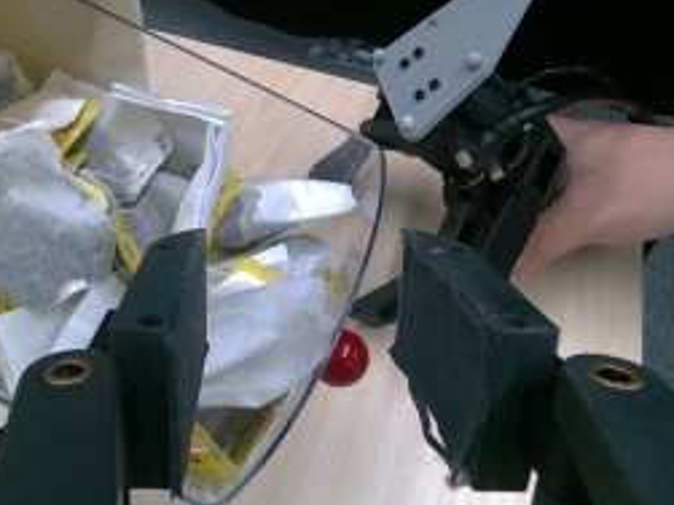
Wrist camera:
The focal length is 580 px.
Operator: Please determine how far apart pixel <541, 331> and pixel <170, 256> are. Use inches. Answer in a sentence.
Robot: The segment joining pixel <541, 331> and pixel <170, 256> has a length of 2.3 in.
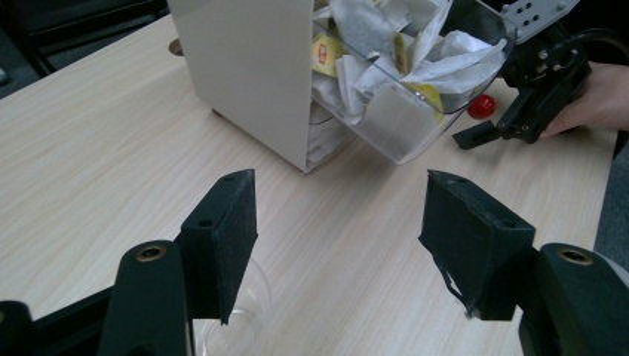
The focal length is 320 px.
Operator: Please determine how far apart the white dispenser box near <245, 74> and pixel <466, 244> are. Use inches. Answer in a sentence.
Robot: The segment joining the white dispenser box near <245, 74> and pixel <466, 244> has a length of 9.0 in.
